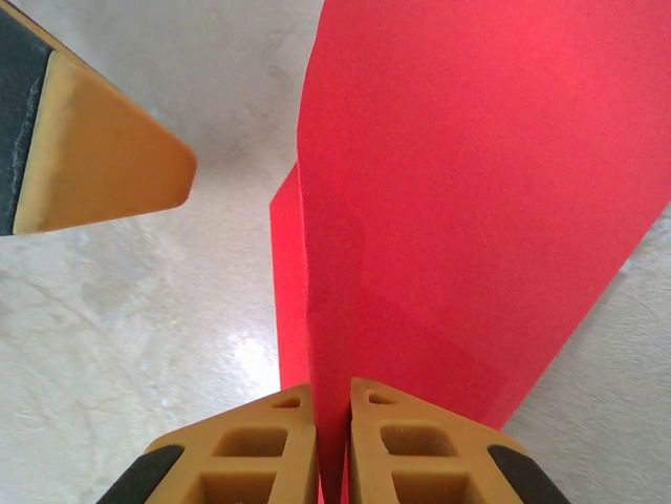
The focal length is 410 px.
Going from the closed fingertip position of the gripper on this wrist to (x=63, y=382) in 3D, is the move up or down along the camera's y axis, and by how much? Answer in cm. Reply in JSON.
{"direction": "down", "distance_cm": 2.2}

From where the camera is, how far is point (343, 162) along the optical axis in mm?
132

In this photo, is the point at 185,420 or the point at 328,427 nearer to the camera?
the point at 328,427

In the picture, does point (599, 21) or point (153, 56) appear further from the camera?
point (153, 56)

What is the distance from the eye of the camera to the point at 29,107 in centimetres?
7.7

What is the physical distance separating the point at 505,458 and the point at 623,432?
6.0 centimetres

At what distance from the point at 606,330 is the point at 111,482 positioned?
0.176 metres

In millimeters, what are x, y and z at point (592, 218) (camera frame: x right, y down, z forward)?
(66, -8, 104)

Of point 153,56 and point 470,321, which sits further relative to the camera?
point 153,56

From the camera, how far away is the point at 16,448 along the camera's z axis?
179 millimetres

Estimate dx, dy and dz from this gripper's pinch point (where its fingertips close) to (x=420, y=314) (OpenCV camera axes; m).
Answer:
(0.023, -0.016, 0.020)

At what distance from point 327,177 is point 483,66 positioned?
0.056 m

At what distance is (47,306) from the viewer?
0.598 feet

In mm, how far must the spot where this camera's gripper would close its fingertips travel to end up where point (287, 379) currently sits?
42

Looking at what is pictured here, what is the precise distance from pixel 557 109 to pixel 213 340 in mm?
129

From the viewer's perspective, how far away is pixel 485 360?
108 millimetres

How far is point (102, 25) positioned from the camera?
192 millimetres

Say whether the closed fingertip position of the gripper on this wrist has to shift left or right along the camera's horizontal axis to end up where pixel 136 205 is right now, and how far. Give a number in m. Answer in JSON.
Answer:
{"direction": "left", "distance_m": 0.047}

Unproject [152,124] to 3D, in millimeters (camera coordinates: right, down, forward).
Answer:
(-42, -29, 95)

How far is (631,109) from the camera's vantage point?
0.102m

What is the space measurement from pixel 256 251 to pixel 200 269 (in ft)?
0.080

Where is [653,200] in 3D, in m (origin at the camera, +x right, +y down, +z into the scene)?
(0.078, -0.012, 0.100)

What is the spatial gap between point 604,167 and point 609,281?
0.029 meters

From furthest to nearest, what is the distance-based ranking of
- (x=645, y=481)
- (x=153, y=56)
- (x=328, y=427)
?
(x=153, y=56), (x=645, y=481), (x=328, y=427)

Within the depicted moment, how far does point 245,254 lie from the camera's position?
0.478 feet

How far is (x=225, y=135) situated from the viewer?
15.6cm

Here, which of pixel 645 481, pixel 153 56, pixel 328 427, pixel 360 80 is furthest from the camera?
pixel 153 56
